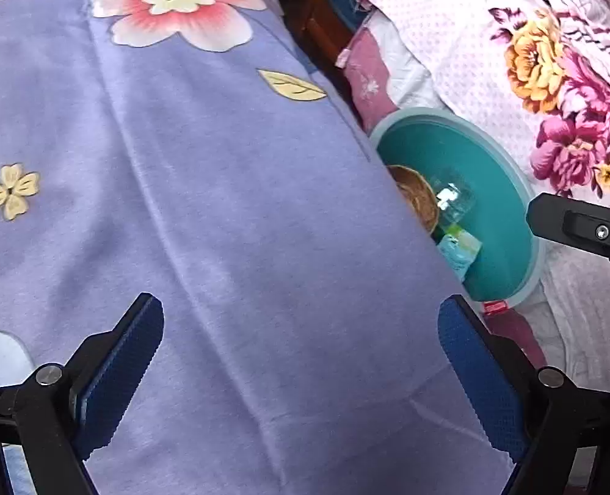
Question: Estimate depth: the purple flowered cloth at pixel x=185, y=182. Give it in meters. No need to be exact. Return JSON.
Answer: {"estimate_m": 0.21}

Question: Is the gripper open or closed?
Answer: The gripper is open, with its two fingers well apart.

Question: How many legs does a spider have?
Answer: A spider has eight legs.

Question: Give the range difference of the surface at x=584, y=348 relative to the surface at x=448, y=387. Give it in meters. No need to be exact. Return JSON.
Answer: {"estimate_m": 0.21}

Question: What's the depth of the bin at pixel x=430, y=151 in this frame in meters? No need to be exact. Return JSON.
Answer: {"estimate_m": 0.43}

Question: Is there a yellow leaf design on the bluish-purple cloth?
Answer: Yes, there is a yellow leaf on it near the top.

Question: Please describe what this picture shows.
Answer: A gripper is held over a bluish-purple cloth with flower designs, next to a round teal container with a few items in it and some other floral fabric.

